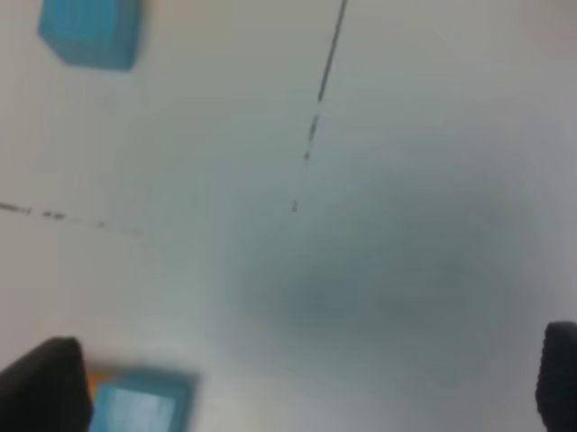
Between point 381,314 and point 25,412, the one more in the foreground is point 25,412.
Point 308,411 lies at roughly 310 mm from the camera.
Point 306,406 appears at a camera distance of 311 mm.
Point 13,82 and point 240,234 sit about 166 mm from each other.
